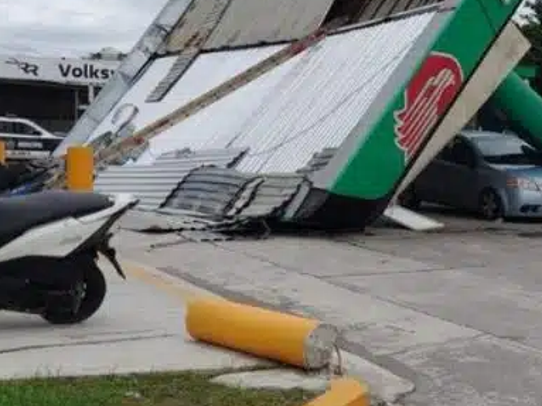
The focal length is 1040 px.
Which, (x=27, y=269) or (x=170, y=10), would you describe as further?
(x=170, y=10)

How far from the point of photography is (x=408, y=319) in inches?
323

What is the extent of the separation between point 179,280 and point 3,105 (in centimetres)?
3339

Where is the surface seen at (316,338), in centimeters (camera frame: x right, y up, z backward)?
(26, -76, -586)

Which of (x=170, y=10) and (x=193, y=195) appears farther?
(x=170, y=10)

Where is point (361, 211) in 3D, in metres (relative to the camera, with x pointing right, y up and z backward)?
(1.21, -0.11, -13.94)

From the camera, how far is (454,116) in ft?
48.5

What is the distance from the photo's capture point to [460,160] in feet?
59.4

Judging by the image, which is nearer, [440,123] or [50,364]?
[50,364]

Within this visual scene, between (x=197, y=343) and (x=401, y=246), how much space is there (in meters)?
6.89

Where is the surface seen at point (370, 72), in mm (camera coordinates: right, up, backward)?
(1423, 1878, -14923)

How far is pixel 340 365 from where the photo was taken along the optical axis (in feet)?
19.9

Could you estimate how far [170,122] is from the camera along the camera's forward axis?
18.8 meters

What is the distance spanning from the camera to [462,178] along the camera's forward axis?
18.0 m

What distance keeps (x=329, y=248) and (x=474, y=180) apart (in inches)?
216

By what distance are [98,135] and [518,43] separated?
28.9 feet

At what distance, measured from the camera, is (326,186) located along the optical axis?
43.7 ft

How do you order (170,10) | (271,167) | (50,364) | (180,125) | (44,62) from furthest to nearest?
(44,62) → (170,10) → (180,125) → (271,167) → (50,364)

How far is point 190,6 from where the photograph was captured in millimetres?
23524

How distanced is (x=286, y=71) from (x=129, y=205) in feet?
34.5

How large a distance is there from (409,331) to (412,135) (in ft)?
20.7

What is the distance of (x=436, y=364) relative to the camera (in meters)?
6.67

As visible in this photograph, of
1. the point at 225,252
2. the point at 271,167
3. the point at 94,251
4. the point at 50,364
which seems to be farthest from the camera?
the point at 271,167
